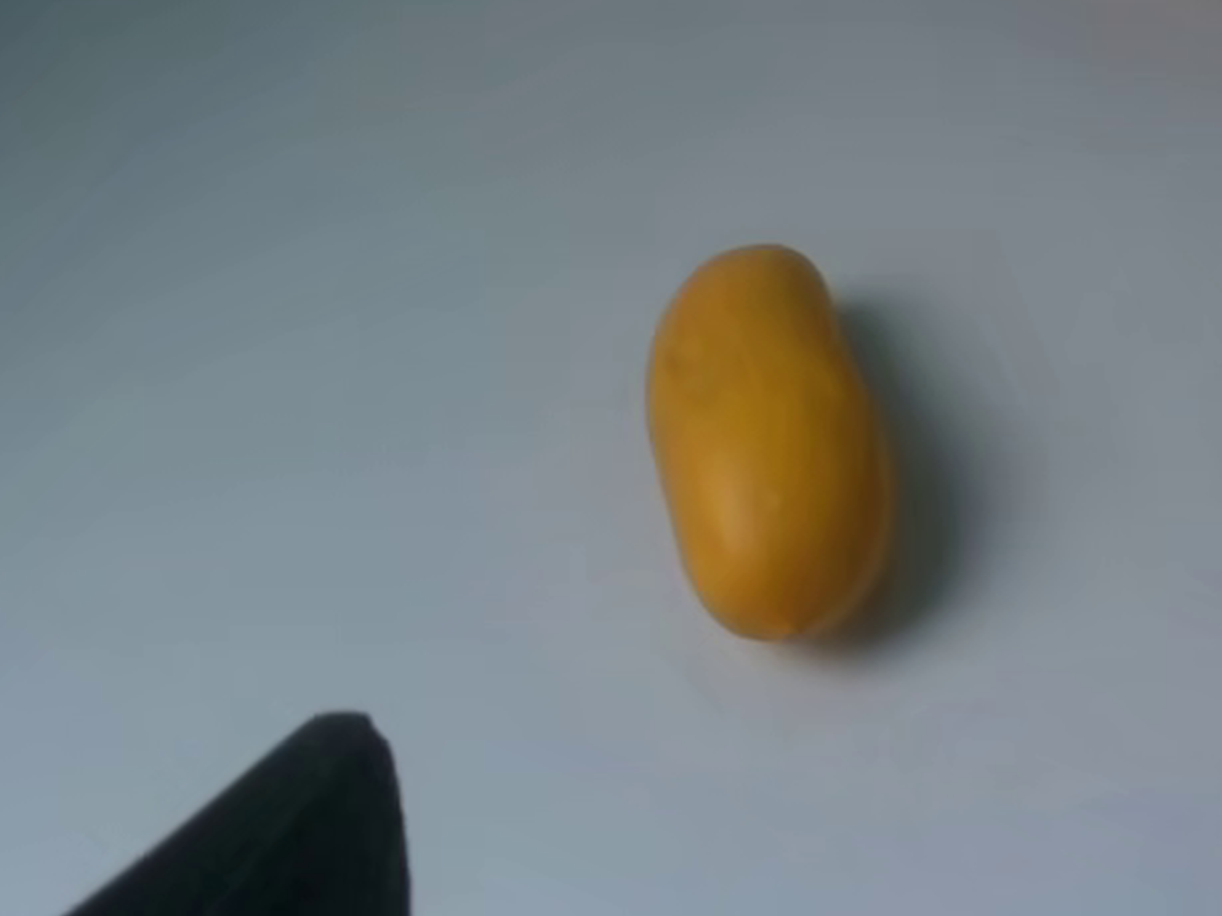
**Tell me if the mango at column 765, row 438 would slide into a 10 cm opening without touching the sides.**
Yes.

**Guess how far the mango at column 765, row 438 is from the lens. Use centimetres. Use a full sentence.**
The camera is separated from the mango at column 765, row 438 by 40 cm.

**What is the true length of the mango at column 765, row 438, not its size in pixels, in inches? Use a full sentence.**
A ruler laid along the mango at column 765, row 438 would read about 4 in.

